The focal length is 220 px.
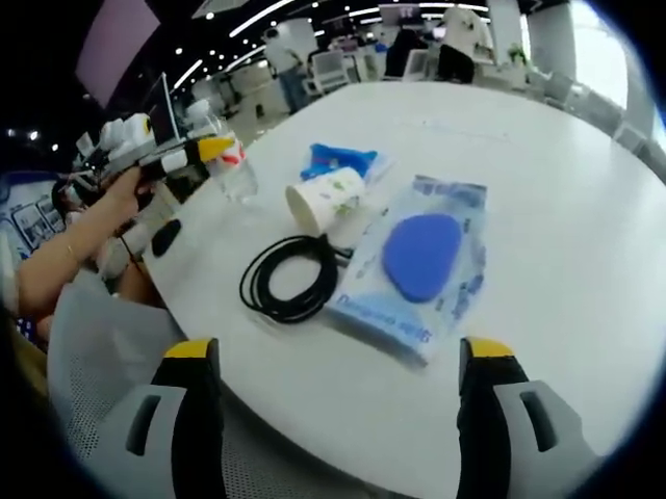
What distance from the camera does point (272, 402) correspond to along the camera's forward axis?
15.9 cm

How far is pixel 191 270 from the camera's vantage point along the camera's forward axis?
30.4 centimetres

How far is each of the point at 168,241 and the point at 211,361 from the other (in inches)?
16.98

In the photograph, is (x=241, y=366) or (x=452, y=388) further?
(x=241, y=366)

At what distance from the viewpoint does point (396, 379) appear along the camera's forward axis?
152 millimetres

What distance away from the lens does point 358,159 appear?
1.043 ft

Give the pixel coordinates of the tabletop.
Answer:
[562,166]

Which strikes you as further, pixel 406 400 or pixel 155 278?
pixel 155 278

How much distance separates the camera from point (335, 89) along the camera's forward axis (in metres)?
2.347

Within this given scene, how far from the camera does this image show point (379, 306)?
18.5 cm

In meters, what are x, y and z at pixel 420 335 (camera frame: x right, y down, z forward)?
(0.065, 0.070, 0.154)

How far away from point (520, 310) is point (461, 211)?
5.21 inches

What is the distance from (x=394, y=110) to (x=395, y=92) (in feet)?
0.848

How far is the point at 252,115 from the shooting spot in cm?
391.5

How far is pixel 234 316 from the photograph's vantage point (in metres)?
0.231

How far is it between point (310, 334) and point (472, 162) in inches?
13.75

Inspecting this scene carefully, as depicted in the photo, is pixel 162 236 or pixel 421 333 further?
pixel 162 236

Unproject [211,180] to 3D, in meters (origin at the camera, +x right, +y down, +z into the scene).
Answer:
(-0.353, -0.183, 0.529)
